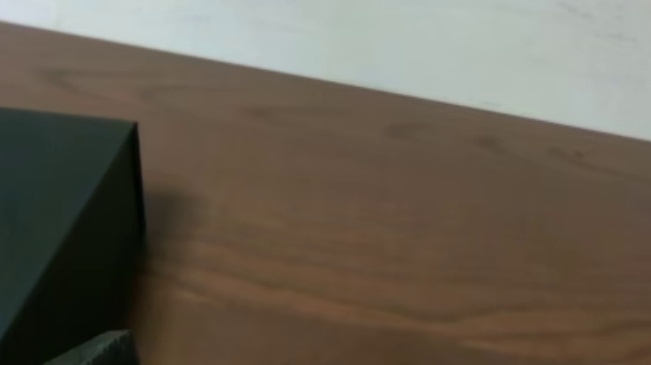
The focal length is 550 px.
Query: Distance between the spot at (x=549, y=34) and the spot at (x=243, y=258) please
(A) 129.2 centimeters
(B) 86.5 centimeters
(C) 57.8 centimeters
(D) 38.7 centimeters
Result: (D) 38.7 centimeters
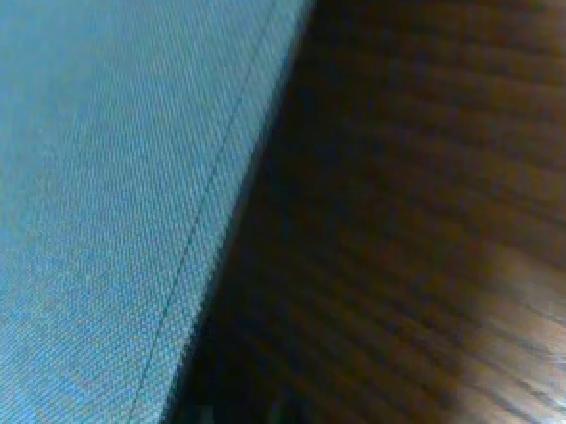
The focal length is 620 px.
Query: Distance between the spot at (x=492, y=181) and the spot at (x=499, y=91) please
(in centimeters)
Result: 1.6 centimeters
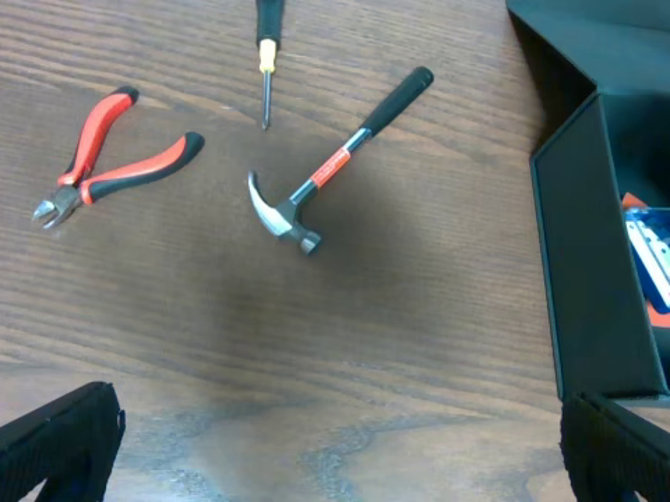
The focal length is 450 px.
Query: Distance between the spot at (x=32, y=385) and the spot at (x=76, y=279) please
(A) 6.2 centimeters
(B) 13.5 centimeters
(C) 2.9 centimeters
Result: (A) 6.2 centimeters
